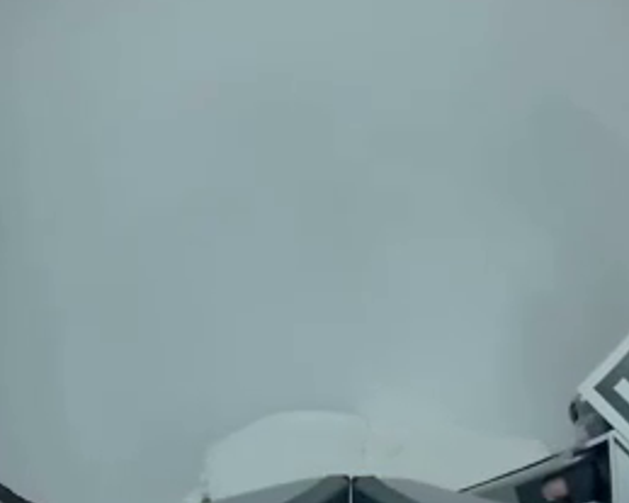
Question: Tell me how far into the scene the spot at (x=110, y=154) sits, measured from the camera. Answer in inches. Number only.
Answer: 31.5

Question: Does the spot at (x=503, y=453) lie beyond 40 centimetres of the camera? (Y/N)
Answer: Y.

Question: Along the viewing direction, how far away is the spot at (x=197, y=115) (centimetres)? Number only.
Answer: 76.1

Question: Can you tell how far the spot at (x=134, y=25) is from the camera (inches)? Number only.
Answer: 32.0

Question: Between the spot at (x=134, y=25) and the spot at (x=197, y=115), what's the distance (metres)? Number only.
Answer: 0.342

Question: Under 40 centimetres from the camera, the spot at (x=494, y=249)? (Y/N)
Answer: N.

